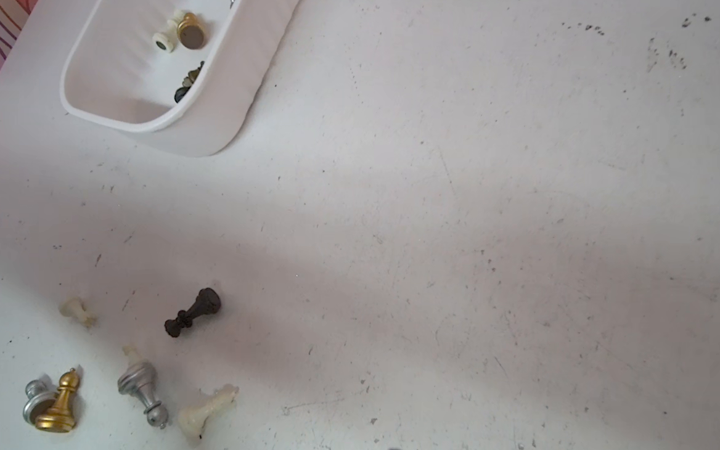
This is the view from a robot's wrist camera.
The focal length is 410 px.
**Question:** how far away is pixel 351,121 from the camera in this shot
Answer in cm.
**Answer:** 30.7

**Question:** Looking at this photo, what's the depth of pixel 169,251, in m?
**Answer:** 0.323

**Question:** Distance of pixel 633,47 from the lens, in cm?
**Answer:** 25.8

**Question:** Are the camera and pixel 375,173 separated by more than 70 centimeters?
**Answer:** No

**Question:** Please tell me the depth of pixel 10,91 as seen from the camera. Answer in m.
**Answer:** 0.486

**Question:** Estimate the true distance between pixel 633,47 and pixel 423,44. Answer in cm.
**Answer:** 12.9

